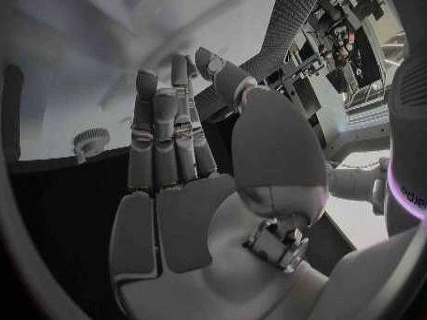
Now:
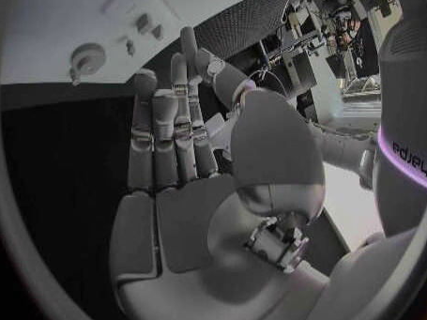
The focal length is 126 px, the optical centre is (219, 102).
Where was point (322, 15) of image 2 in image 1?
[318, 34]
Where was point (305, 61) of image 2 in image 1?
[307, 87]
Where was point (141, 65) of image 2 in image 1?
hidden
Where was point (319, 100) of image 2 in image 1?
[324, 120]
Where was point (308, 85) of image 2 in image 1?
[312, 110]
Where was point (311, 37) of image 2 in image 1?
[310, 61]
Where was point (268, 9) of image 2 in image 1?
[273, 57]
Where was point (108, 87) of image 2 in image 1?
[114, 150]
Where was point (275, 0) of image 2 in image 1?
[279, 48]
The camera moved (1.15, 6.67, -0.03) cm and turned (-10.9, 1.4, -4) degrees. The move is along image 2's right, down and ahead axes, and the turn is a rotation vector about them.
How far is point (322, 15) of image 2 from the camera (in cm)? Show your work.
Match in image 1: (318, 34)
Lens distortion: too large to triangulate
Depth ≈ 195.0 cm
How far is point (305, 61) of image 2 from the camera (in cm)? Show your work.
Match in image 1: (307, 87)
Lens distortion: too large to triangulate
Depth ≈ 110.5 cm
